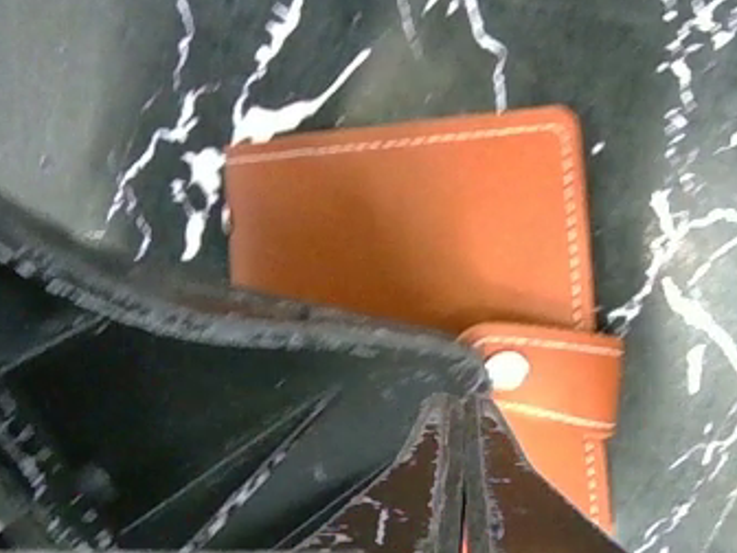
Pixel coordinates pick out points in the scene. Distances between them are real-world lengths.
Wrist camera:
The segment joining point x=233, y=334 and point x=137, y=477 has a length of 27 millimetres.
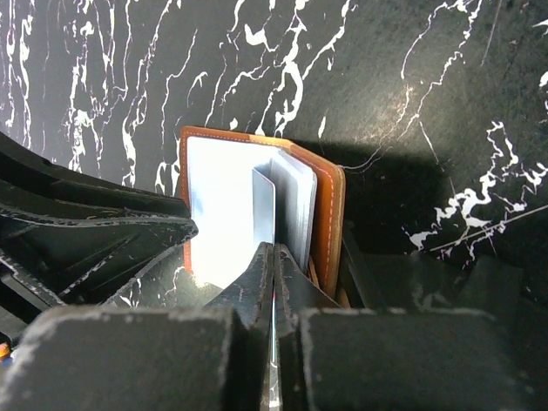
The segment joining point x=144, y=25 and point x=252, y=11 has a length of 100 millimetres.
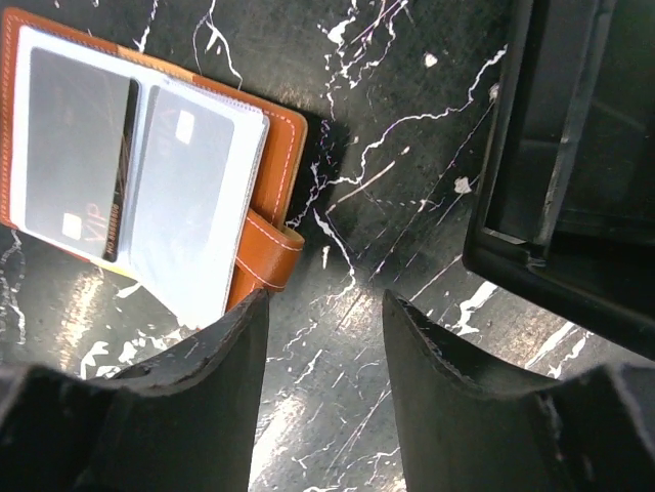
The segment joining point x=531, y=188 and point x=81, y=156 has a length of 185 millimetres.
